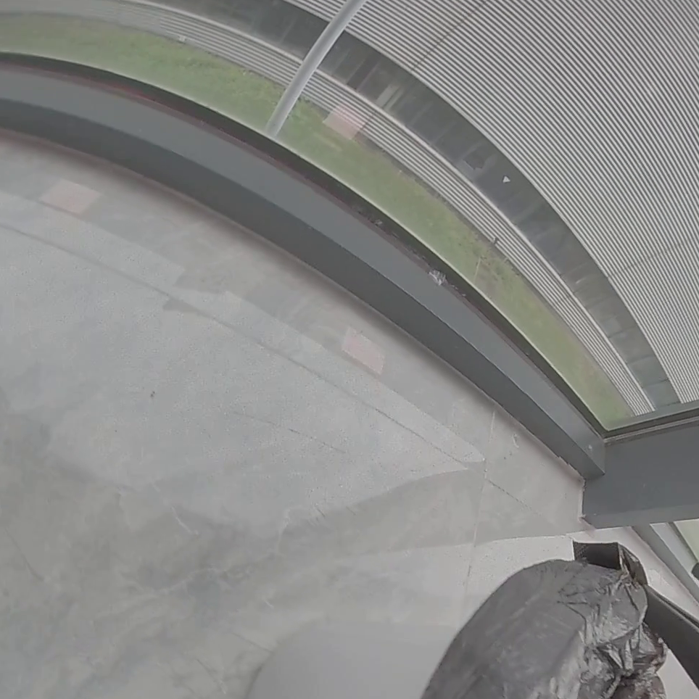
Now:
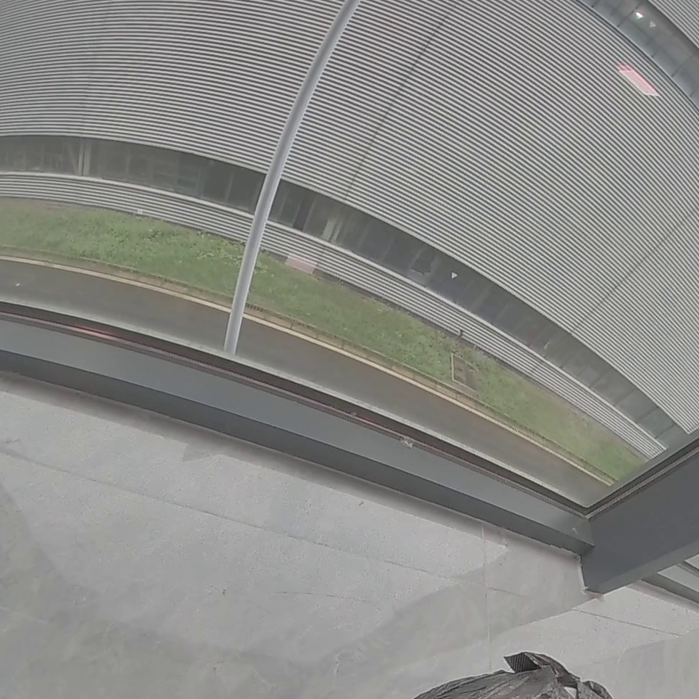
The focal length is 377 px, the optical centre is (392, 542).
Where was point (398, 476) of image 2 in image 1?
[415, 313]
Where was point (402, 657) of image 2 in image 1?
[370, 532]
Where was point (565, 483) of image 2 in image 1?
[590, 397]
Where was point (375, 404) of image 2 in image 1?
[410, 220]
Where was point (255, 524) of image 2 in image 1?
[217, 319]
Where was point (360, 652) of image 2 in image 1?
[319, 514]
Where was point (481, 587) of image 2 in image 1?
[478, 476]
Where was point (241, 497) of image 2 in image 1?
[207, 283]
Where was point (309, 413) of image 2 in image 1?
[324, 205]
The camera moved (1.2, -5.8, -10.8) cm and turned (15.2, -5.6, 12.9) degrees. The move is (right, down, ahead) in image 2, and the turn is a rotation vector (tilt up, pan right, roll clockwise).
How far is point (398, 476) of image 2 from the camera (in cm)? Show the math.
Match in image 1: (415, 313)
Lens distortion: too large to triangulate
Depth: about 55.6 cm
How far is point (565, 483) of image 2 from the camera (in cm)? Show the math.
Match in image 1: (590, 397)
Lens distortion: too large to triangulate
Depth: about 68.0 cm
